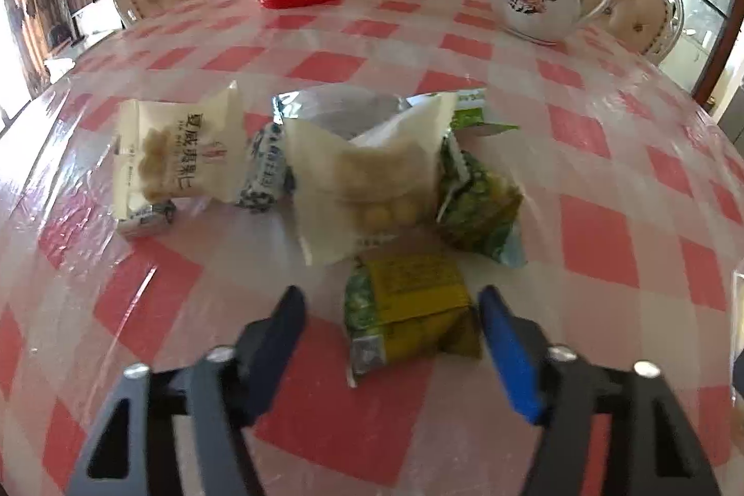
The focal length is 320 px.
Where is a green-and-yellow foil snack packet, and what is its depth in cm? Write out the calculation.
Pixel: (412, 311)
Endpoints: (345, 325), (470, 299)
Size in pixels = sqrt((470 - 345)^2 + (325 - 299)^2) = 128 px
Physical size: about 4.6 cm
Distance = focal length * physical size / size in pixels = 320 * 4.6 / 128 = 11.5 cm
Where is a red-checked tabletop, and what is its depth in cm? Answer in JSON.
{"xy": [599, 234], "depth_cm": 15.8}
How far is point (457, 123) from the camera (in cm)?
16.4
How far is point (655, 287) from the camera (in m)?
0.14
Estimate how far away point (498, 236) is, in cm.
13.4
